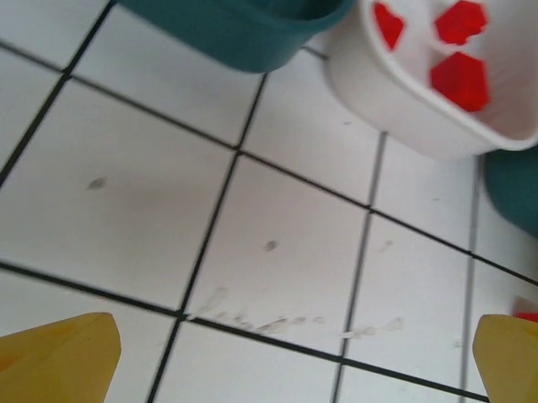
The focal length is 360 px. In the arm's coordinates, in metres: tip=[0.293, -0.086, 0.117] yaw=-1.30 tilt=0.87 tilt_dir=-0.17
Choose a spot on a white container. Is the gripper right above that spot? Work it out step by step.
White container: at (429, 116)
Where the gripper would land: (201, 322)
Gap right in the image ≈ 0.124 m
Gap up in the image ≈ 0.124 m
Image right, in the arm's axes = (cos(yaw), sin(yaw)) = (cos(-1.30), sin(-1.30)) = (0.267, -0.964)
Image up, in the arm's axes = (-sin(yaw), cos(yaw)) = (0.964, 0.267)
Move = gap right · image right + gap up · image up = 0.124 · (0.267, -0.964) + 0.124 · (0.964, 0.267) = (0.153, -0.086) m
Target = tip + move = (0.293, -0.086) + (0.153, -0.086) = (0.446, -0.172) m
Length of the move = √(0.153² + (-0.086)²) = 0.176 m
Lined up (within 0.02 m)? 0.176 ≥ 0.02, so no
